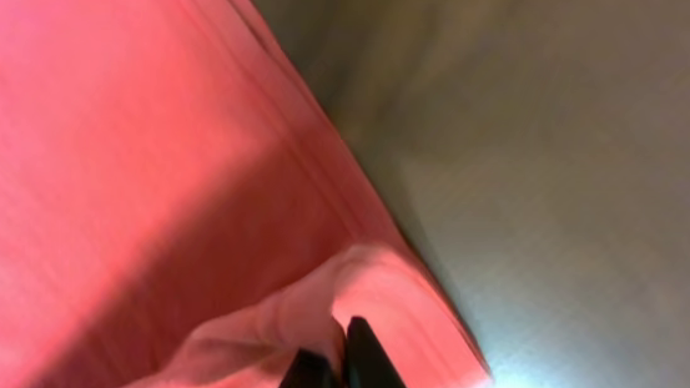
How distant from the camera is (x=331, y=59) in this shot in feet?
0.59

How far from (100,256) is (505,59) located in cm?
21.2

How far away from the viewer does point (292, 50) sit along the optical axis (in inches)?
7.17

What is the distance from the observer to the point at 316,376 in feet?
0.22

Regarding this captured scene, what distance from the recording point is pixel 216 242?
0.19 meters

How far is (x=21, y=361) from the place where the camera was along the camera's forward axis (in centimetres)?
20.8

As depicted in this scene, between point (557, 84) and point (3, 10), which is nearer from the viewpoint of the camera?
point (557, 84)

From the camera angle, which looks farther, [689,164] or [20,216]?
[20,216]

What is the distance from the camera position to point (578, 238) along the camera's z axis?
0.17 metres

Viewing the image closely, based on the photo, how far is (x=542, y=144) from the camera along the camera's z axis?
17.2 cm

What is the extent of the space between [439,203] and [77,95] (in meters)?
0.18

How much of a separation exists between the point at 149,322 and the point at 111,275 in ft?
0.10

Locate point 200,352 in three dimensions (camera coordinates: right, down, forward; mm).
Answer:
(-71, 78, 195)

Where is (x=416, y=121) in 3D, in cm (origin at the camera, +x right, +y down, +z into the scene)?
(3.1, -3.2, 17.8)

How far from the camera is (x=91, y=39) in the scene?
0.19m

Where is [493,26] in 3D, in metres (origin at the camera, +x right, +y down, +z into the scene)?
(0.062, -0.070, 0.171)

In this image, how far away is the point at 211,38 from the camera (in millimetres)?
185

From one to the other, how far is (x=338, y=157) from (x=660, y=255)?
0.462ft

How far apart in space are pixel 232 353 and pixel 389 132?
0.13 metres

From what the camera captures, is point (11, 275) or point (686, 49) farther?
point (11, 275)

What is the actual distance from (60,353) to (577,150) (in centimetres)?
26.8
